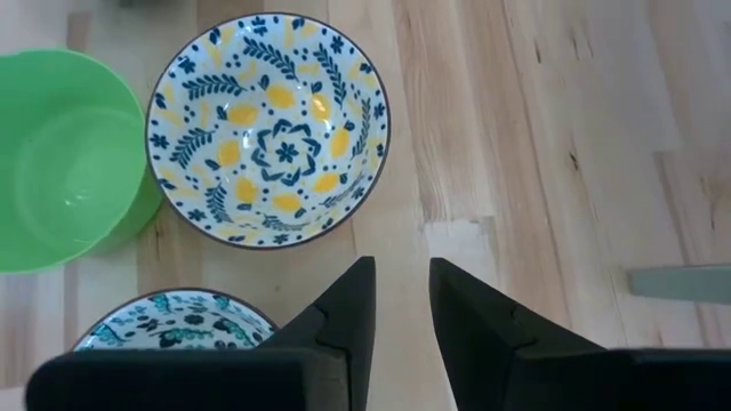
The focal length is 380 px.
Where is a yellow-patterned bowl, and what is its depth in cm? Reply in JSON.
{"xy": [268, 129], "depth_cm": 23.1}
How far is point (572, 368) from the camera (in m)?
0.04
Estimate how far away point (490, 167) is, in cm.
23.9
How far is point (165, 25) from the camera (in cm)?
25.3
